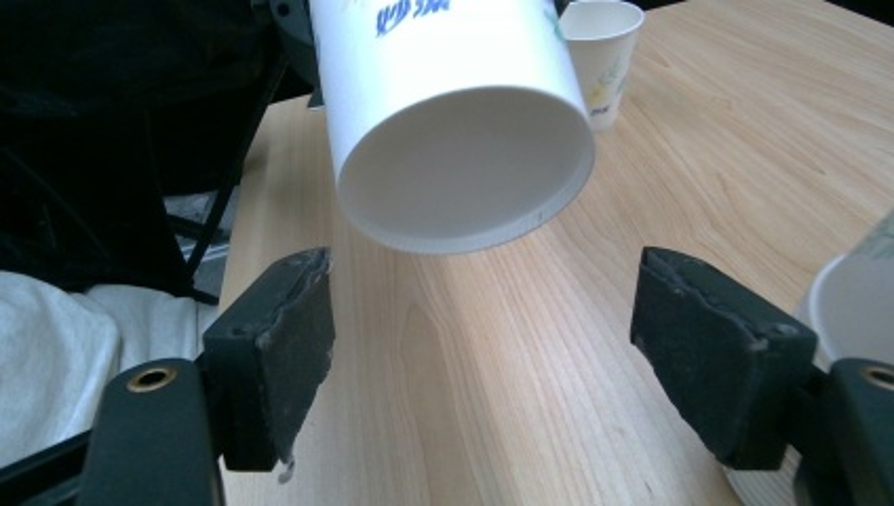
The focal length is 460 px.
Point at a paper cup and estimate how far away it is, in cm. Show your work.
Location: (464, 148)
Endpoints: (330, 134), (581, 98)
Span in the image = √((581 − 330)² + (134 − 98)²) = 254 px
True span ≈ 5.0 cm
Depth = focal length × true span / span in the image = 460 × 5.0 / 254 = 9.1 cm
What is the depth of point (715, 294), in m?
0.077
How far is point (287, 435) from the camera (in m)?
0.076
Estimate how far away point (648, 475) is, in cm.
19.5
